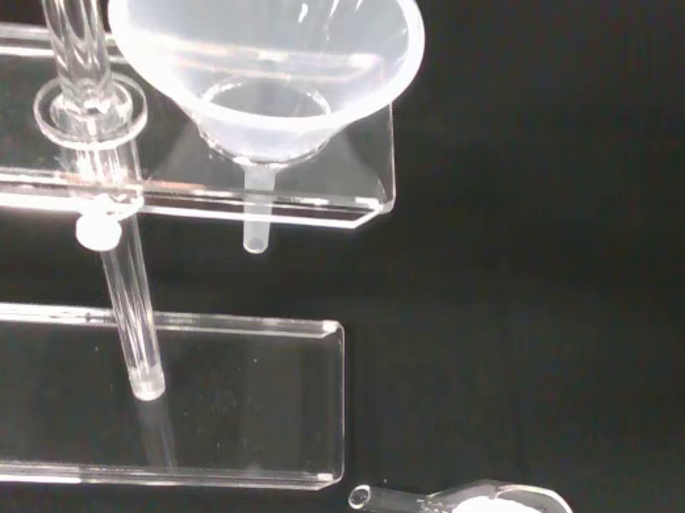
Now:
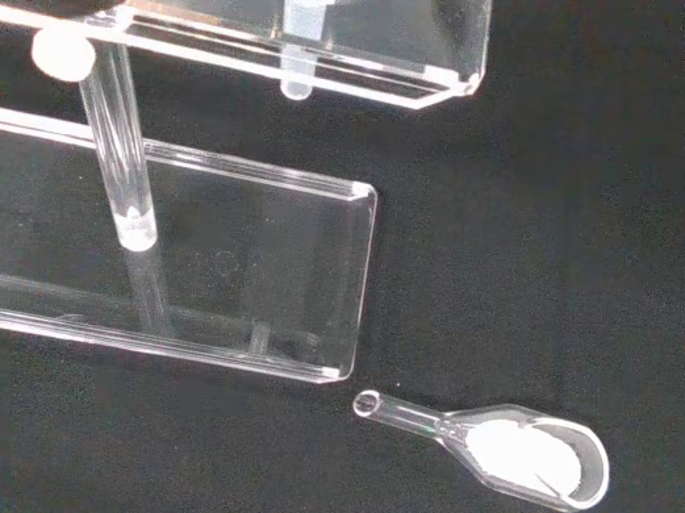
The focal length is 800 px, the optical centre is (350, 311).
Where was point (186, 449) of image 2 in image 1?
out of view
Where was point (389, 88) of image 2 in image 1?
[331, 216]
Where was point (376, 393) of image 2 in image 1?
[367, 487]
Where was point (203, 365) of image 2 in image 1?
[215, 487]
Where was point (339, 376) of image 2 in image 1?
[333, 479]
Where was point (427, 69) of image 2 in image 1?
[357, 199]
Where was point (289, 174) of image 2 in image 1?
[269, 322]
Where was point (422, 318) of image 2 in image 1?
[396, 422]
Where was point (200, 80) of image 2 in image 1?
[185, 261]
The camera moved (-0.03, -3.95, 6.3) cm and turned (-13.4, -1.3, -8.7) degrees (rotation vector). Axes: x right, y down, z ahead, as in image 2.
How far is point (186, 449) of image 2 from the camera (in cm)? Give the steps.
Same point in image 1: out of view, so can't triangulate
Estimated depth ≈ 32.1 cm
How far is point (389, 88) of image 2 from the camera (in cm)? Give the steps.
Same point in image 1: (331, 216)
Lens distortion: small
With the camera's turn undone = (331, 216) rotated by (13.4, 1.3, 8.7) degrees = (379, 17)
Disparity in y = 17 - 88 = -71 px
Pixels from centre = 17 - 311 = -294 px
Depth = (focal length · move down - pixels from centre · move ahead) / disparity = (800 · (-3.95) - (-294) · 6.3) / (-71) = (-3160 - (-1852.2)) / (-71) = -1307.8 / (-71) = 18.4 cm
